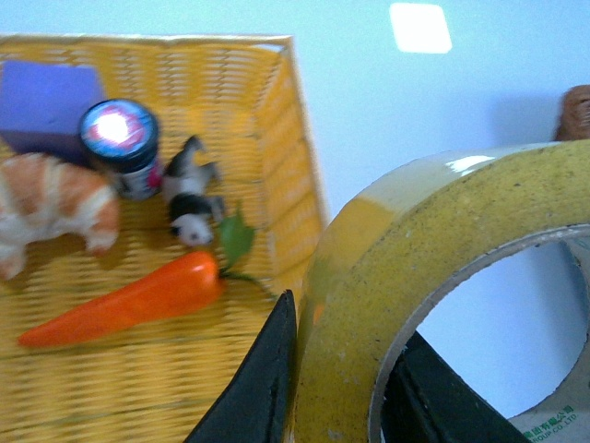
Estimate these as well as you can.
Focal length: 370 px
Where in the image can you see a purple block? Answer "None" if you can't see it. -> (x=46, y=101)
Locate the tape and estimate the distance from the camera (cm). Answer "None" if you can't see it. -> (x=433, y=268), 6.5cm
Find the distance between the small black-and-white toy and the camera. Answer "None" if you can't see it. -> 26.9cm
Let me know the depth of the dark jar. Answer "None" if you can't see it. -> 22.4cm
